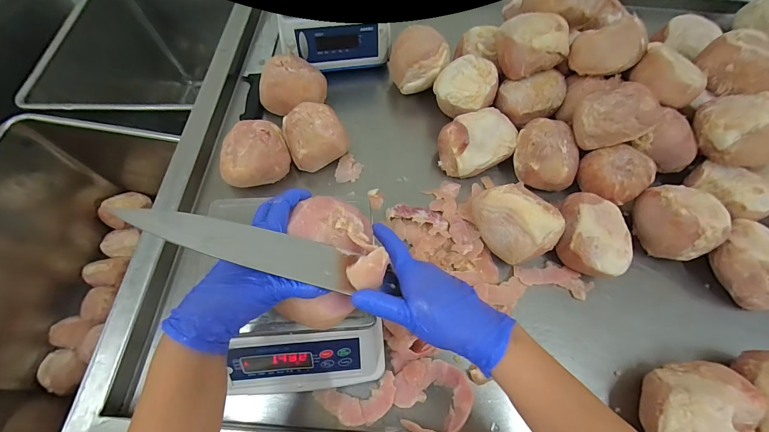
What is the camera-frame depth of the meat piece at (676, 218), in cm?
58.1
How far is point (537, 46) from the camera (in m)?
0.62
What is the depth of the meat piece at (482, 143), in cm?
64.8
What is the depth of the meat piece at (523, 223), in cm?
55.7
